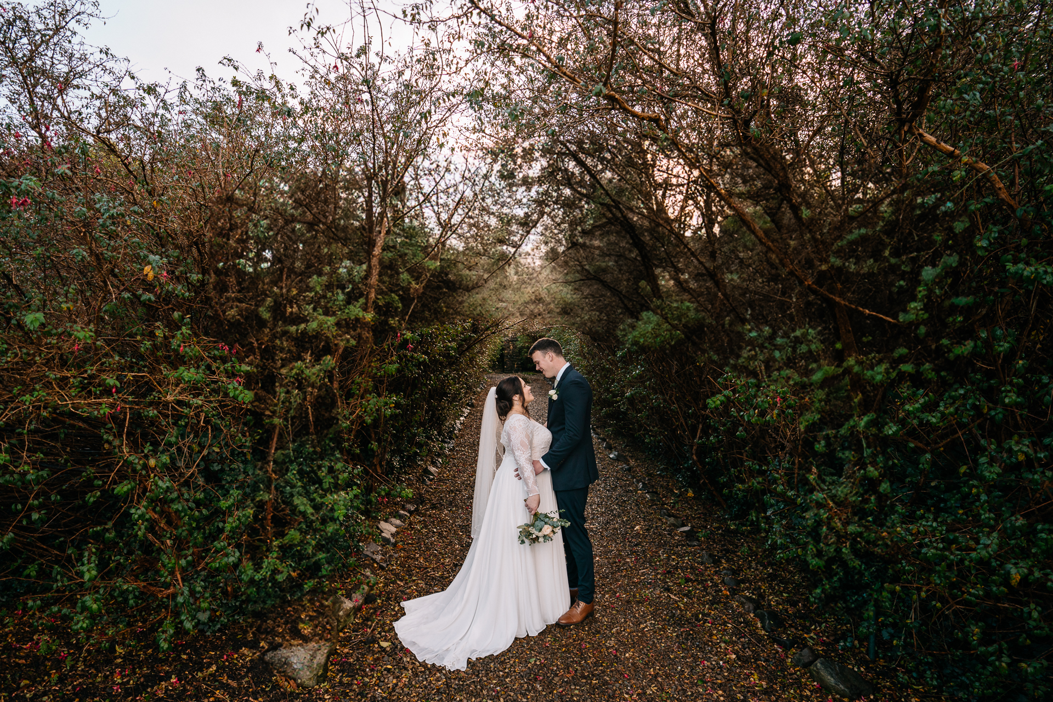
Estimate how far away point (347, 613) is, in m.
3.508
